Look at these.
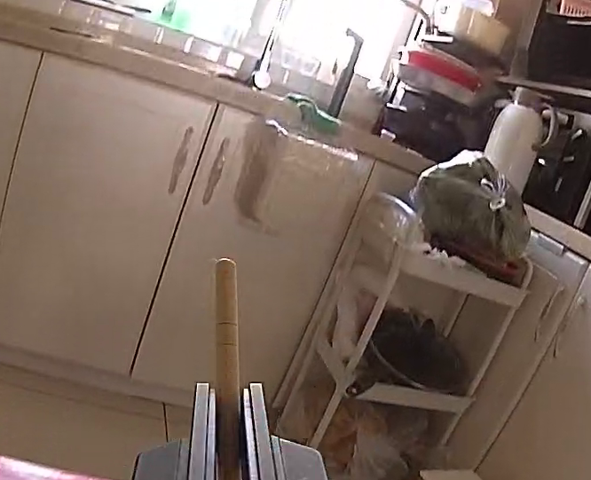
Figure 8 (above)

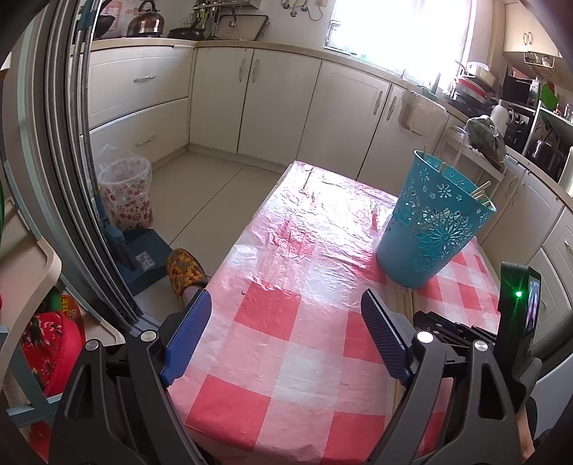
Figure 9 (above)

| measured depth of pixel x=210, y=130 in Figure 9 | 49 inches |
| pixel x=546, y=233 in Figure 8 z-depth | 45 inches |
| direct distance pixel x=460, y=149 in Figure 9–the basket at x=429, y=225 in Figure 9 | 35 inches |
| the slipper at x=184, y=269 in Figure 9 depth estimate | 23 inches |
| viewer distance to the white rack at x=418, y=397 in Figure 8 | 45 inches |
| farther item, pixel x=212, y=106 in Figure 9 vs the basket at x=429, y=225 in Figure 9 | Pixel x=212, y=106 in Figure 9 |
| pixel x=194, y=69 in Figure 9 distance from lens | 39 inches |
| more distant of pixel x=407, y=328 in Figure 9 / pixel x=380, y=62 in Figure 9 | Pixel x=380, y=62 in Figure 9 |
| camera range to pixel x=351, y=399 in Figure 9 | 6 inches |
